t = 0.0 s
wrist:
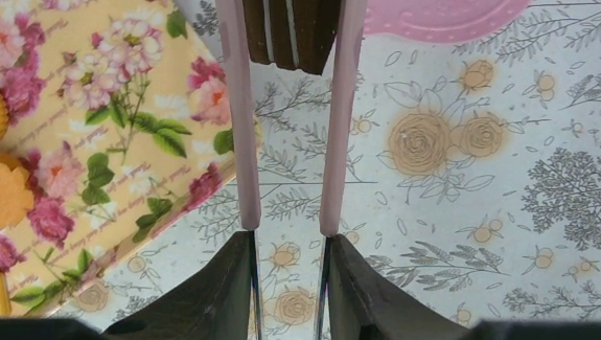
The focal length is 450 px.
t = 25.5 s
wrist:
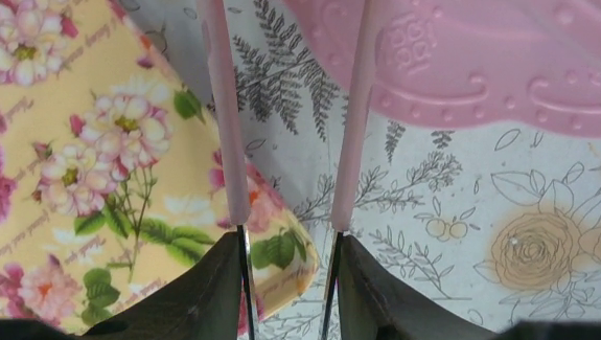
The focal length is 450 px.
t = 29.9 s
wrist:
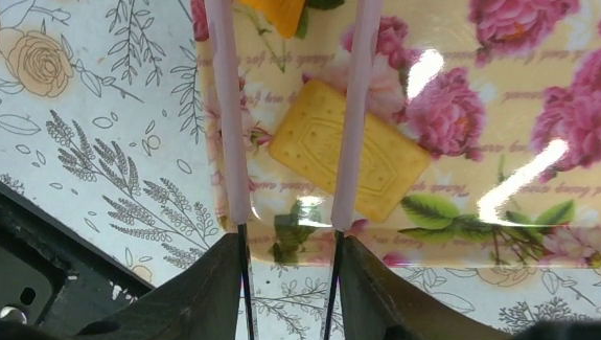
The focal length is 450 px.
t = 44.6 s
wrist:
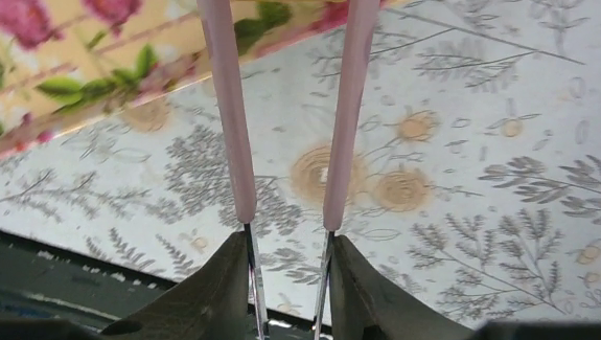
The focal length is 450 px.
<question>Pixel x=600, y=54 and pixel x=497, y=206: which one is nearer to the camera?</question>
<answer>pixel x=600, y=54</answer>
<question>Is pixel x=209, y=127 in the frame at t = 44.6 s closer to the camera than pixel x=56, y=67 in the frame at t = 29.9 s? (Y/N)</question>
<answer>N</answer>
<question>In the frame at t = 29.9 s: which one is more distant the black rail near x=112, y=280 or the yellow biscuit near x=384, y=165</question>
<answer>black rail</answer>
